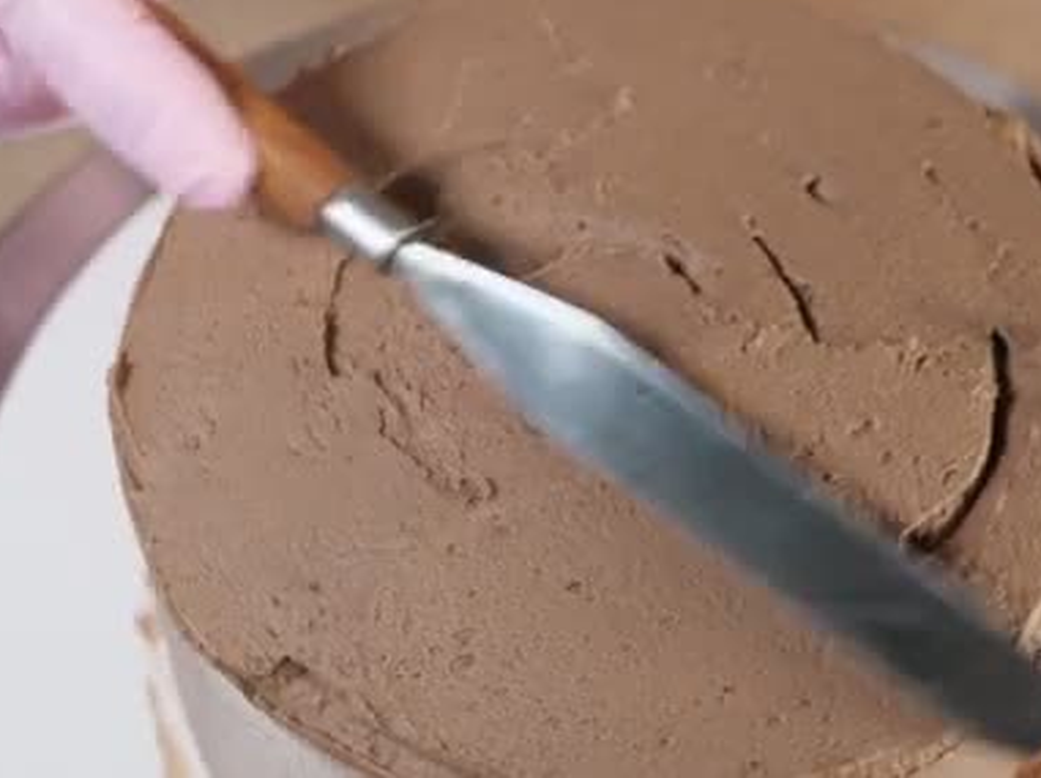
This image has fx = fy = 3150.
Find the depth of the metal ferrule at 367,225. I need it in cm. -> 53 centimetres
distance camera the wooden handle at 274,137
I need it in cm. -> 54 centimetres
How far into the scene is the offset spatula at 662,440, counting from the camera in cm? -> 51 centimetres
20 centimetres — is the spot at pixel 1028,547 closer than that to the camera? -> nope
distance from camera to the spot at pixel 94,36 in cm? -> 55 centimetres
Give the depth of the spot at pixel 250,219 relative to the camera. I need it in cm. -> 56 centimetres
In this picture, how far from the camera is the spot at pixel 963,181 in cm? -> 56 centimetres
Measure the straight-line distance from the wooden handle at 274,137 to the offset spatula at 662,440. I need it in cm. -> 9 centimetres
